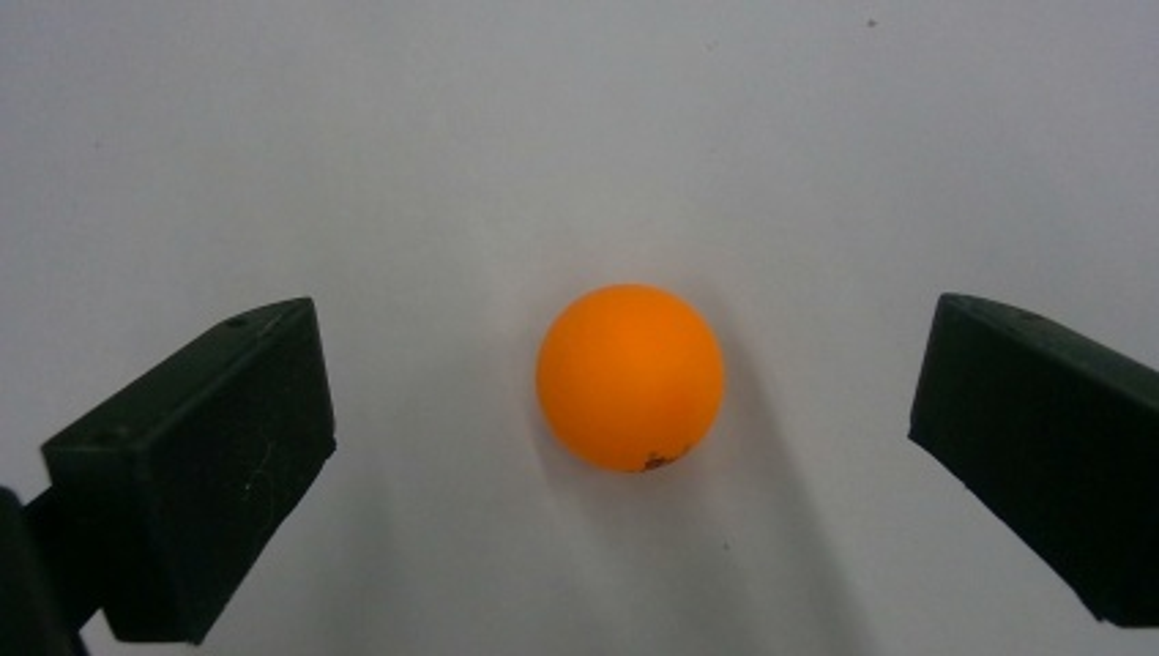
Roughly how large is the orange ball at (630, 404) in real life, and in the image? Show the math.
Real size ≈ 3.7 cm
Edge pixels: (630, 285), (630, 471)
Apparent size = 471 - 285 = 186 px
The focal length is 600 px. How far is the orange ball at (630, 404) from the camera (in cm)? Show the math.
Depth = focal length * real size / apparent size = 600 * 3.7 / 186 = 11.9 cm
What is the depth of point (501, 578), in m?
0.139
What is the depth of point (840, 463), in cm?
14.2
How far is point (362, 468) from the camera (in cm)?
14.6
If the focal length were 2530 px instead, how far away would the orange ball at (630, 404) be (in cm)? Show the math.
Depth = focal length * real size / apparent size = 2530 * 3.7 / 186 = 50.3 cm
